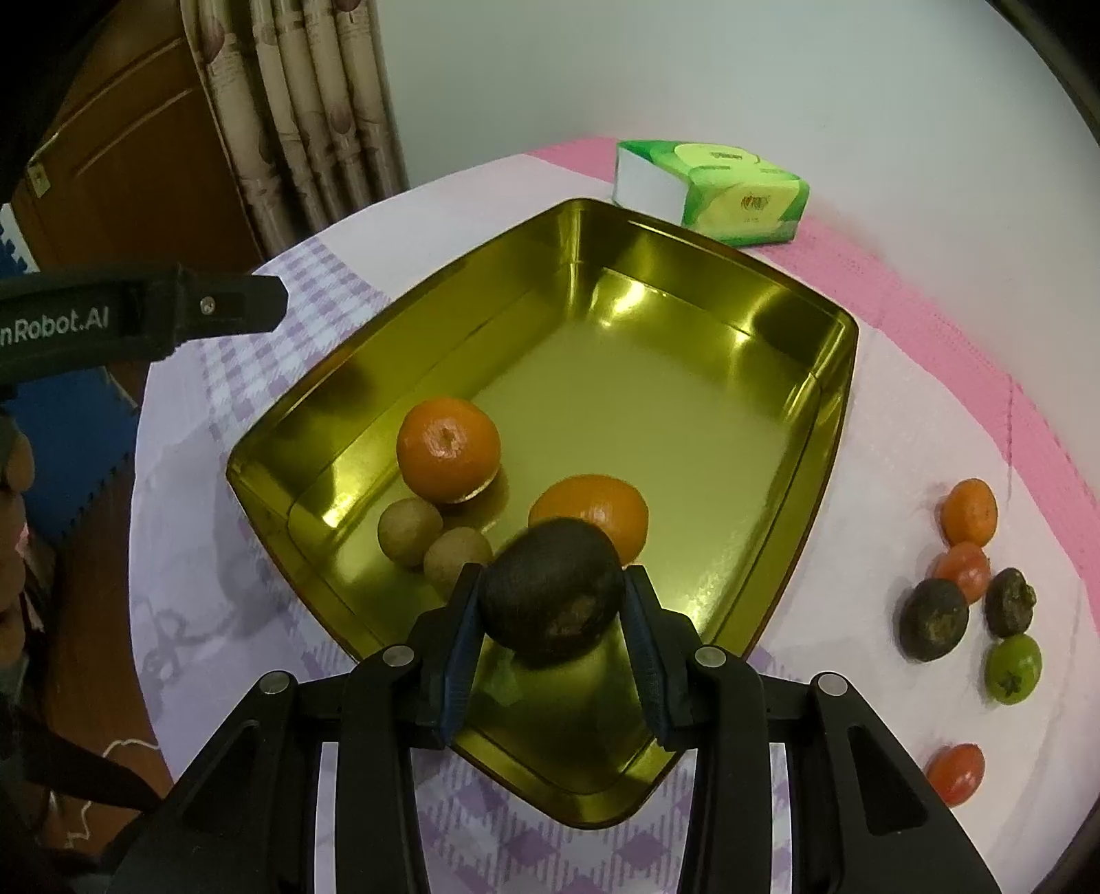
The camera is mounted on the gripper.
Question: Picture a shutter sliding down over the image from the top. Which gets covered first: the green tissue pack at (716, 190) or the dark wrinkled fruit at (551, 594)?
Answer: The green tissue pack.

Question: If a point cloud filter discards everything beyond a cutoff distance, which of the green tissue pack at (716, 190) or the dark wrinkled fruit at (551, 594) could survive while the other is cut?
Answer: The dark wrinkled fruit.

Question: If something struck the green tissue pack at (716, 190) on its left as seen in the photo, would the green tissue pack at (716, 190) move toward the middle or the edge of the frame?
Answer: The edge.

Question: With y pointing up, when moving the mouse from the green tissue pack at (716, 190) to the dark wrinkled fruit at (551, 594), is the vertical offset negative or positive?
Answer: Negative.

